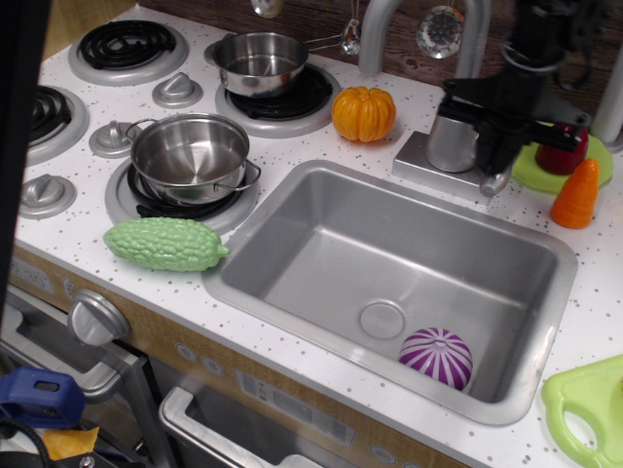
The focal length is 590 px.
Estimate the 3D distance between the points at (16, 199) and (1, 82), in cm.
3.2
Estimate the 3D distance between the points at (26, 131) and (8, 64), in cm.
1.8
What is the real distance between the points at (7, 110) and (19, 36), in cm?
1.8
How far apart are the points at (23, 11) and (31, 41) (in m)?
0.007
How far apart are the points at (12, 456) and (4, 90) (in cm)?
20.0
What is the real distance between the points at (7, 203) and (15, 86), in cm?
3.2
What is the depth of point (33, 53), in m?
0.140
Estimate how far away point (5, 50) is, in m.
0.135
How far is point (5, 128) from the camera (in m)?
0.144
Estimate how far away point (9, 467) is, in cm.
26.7
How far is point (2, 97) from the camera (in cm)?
14.0
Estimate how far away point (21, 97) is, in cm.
14.3
